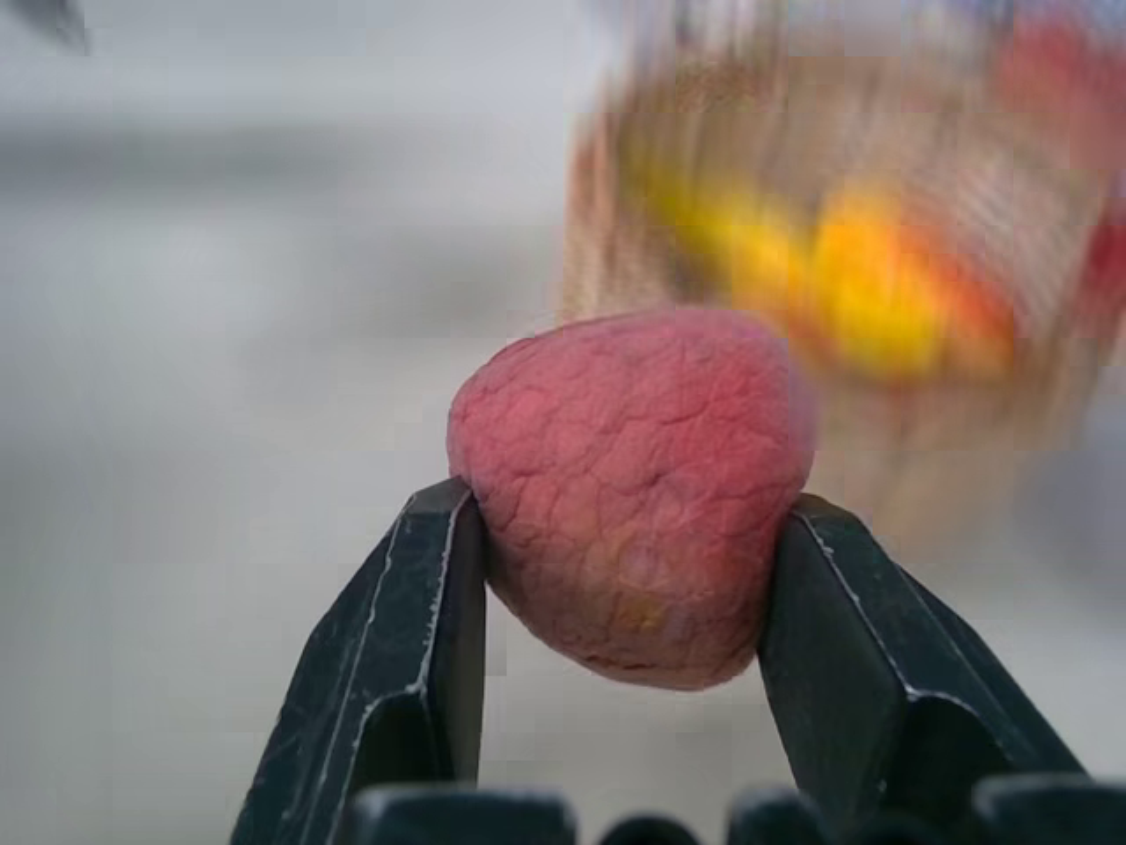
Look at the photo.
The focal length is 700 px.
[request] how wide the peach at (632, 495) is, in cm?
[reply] ~3.8 cm
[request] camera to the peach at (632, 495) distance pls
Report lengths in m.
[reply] ~0.079 m
